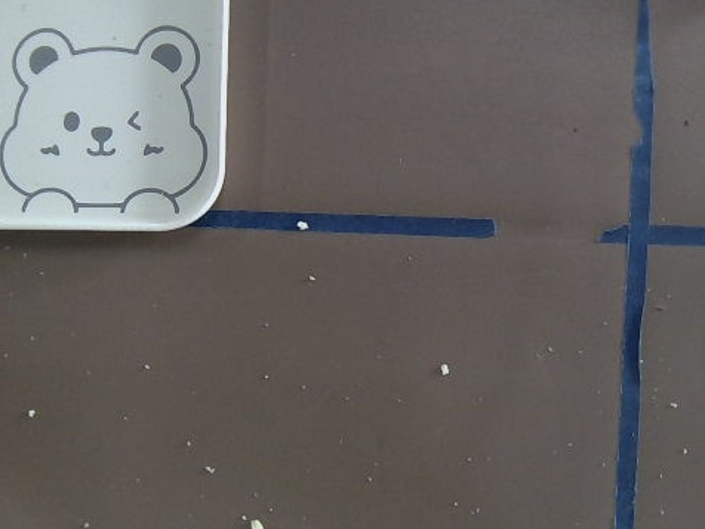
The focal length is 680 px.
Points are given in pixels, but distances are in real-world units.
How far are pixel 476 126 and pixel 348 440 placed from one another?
17.7 centimetres

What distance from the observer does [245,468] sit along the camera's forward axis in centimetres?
36.1

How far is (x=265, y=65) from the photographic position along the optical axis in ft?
1.22

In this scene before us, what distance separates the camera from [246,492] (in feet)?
1.18

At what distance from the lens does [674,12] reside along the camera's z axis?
34.8 centimetres

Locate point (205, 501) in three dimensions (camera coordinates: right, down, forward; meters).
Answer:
(-0.078, 0.126, 0.363)

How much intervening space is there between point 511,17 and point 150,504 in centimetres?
32.0

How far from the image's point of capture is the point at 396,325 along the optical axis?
356 millimetres

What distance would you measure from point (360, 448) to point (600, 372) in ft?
0.42

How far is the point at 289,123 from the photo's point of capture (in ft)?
1.21

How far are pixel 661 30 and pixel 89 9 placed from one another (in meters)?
0.30

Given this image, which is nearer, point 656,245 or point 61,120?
point 656,245

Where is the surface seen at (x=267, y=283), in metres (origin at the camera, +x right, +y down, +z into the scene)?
(-0.045, 0.010, 0.365)

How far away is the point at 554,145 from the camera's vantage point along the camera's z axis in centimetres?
35.1

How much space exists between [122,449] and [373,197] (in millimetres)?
191

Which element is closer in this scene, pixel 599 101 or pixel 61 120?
pixel 599 101

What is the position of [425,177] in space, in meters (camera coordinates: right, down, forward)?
(0.038, -0.046, 0.359)

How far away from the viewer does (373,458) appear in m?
0.35

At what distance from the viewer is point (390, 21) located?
1.200ft

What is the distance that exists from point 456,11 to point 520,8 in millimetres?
33
